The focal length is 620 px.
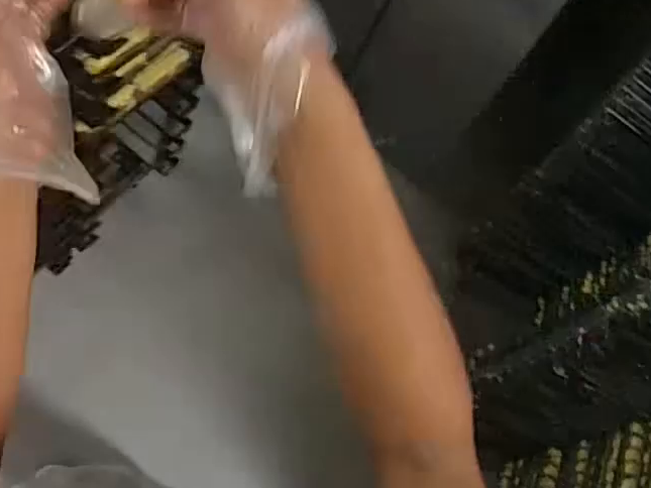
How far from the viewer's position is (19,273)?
1.112 feet

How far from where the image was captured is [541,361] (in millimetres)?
1318

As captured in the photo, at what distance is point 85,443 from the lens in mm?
1693

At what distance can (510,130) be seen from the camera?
1661mm

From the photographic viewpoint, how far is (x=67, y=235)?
4.077ft

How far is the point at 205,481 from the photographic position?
181.1 centimetres

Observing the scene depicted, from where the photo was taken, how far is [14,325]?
36.0cm

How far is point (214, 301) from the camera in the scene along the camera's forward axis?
2315 mm
